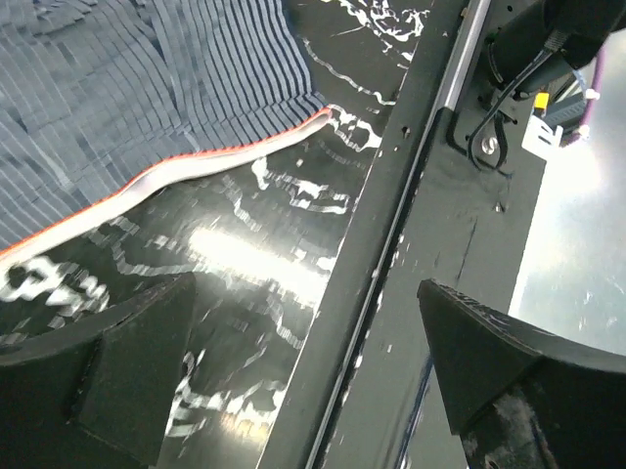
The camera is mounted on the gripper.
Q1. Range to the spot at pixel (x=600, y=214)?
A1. I'd estimate 37.3 centimeters.

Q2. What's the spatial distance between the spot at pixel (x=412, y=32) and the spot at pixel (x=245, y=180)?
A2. My estimate is 19.8 centimeters.

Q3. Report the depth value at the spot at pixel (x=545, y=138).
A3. Looks like 36.0 centimeters.

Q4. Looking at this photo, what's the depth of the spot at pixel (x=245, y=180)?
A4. It's 26.9 centimeters away.

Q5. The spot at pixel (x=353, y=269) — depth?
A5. Close to 29.1 centimeters.

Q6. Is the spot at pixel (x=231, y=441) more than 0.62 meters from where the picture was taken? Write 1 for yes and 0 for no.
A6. 0

